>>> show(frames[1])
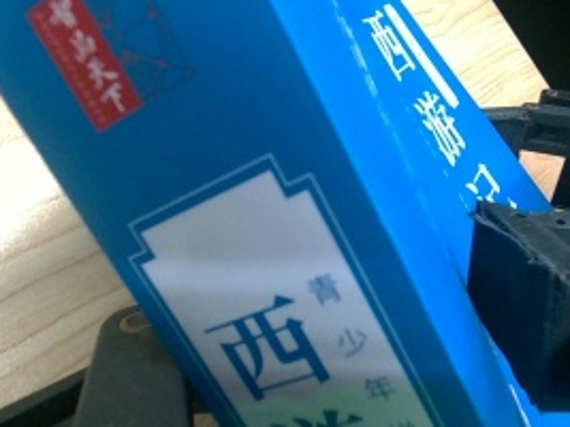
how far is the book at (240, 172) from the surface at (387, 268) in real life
1.0 inches
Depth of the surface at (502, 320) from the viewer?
3.2 inches
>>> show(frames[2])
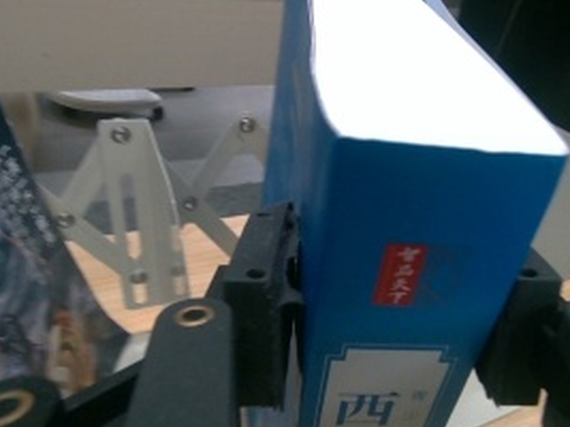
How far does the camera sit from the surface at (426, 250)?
2.6 inches
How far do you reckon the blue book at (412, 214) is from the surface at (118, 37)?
55.8 inches
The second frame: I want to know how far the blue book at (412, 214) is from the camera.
2.5 inches
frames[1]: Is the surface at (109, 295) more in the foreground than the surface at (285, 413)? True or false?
False
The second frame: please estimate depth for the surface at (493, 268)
2.7 inches
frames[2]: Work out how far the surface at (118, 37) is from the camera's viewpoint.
51.4 inches
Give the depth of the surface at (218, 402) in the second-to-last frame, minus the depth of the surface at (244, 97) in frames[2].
-85.1 inches
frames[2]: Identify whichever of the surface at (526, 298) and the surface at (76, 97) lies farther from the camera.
The surface at (76, 97)
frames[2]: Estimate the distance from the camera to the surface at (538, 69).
52.4 inches
